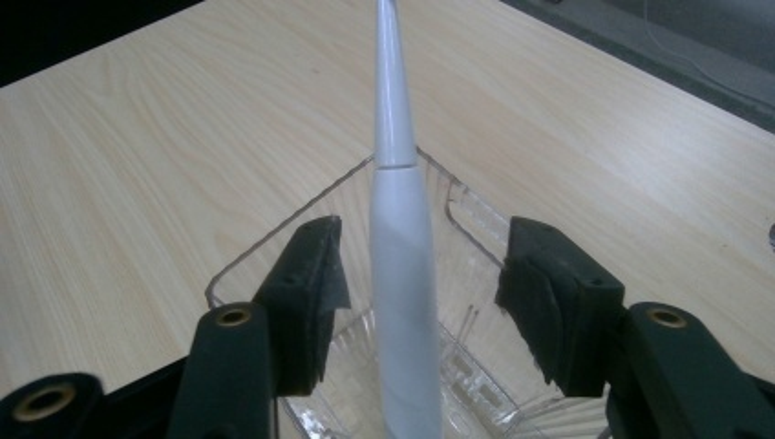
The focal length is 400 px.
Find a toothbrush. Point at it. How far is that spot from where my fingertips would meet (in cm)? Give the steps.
Where the fingertips would meet: pixel (418, 242), depth ≈ 11.2 cm
Toothbrush: pixel (403, 240), depth ≈ 13.2 cm
Ahead = object depth - fingertip depth = 13.2 - 11.2 = 2.0 cm
Right of the fingertips ≈ -0.3 cm
Down from the fingertips ≈ 0.1 cm
Distance = √(ahead² + right² + down²) = √(2.0² + (-0.3)² + 0.1²) = 2.0 cm
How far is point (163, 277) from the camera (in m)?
0.254
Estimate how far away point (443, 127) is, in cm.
31.8
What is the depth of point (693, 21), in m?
1.515
